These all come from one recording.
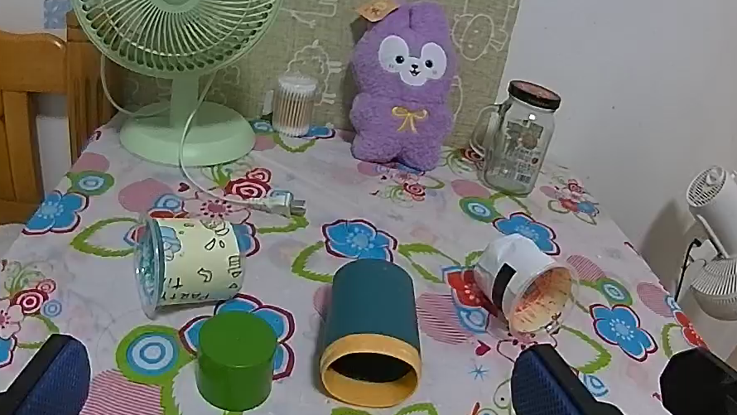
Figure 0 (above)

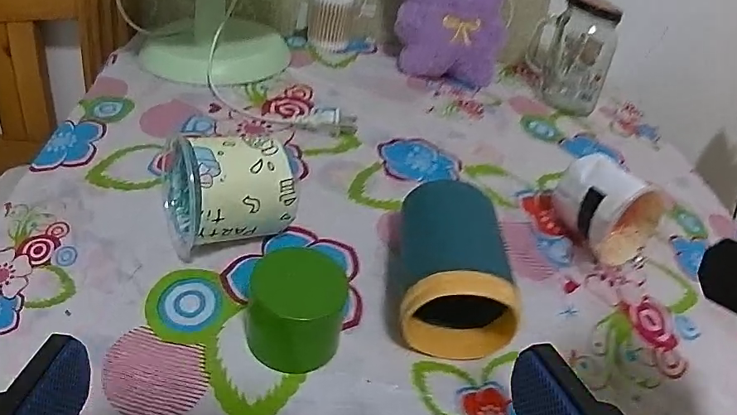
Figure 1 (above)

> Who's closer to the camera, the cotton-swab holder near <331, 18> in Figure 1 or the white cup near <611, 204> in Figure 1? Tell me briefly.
The white cup.
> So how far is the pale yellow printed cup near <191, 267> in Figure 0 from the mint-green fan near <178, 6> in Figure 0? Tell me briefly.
About 0.256 meters.
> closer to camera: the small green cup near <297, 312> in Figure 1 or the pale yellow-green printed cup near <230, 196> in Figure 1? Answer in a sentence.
The small green cup is closest.
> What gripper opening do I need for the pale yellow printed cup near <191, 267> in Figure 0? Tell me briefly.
Maybe 0.068 meters.
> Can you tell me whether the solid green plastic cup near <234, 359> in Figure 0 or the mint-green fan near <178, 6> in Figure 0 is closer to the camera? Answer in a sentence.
The solid green plastic cup is nearer.
